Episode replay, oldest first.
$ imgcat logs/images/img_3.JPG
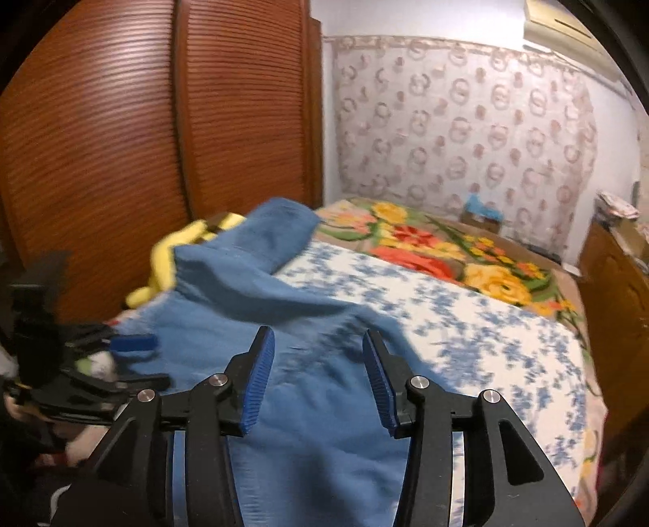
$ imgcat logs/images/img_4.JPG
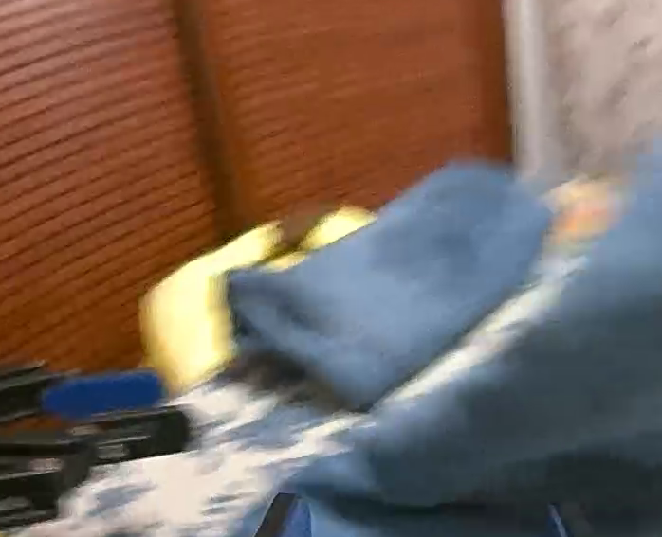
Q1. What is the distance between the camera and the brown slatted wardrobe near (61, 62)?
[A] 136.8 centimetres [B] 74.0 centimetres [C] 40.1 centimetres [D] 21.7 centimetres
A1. B

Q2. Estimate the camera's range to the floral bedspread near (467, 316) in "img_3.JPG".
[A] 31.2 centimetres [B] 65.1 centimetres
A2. A

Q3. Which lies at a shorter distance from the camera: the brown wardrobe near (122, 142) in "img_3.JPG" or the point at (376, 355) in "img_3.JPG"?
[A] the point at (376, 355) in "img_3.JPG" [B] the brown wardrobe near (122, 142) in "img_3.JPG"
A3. A

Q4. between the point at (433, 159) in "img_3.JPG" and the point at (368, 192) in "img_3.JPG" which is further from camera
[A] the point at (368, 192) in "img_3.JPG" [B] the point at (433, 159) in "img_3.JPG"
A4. A

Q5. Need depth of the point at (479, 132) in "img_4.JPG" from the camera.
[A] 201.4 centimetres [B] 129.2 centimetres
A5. B

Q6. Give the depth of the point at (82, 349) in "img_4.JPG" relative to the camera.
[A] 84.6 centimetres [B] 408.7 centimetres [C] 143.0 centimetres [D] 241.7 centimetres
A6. A

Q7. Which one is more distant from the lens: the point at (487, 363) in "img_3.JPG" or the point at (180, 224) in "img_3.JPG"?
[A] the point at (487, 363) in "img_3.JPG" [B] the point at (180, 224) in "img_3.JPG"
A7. B

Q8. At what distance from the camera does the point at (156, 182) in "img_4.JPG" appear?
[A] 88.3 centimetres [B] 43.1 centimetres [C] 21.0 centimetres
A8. A

